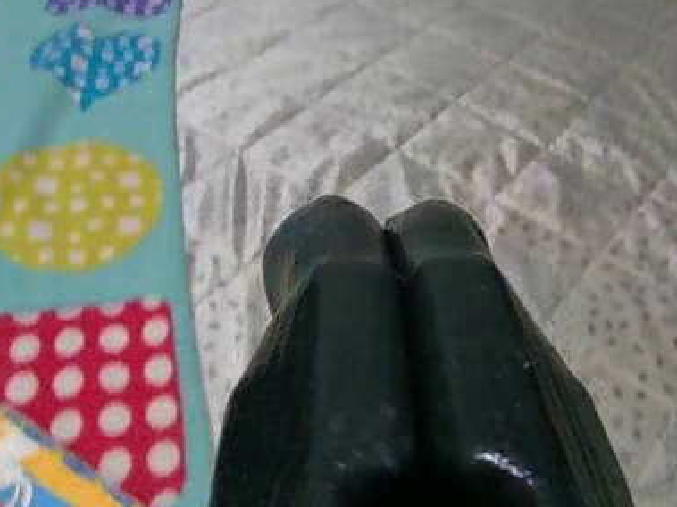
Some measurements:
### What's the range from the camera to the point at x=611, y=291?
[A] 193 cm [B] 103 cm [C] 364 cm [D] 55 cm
[D]

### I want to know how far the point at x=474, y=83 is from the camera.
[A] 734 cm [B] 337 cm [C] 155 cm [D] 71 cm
[D]

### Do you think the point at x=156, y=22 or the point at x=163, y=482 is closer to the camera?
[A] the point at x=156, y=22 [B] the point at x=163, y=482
[B]

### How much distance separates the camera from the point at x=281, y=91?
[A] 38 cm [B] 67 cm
[B]

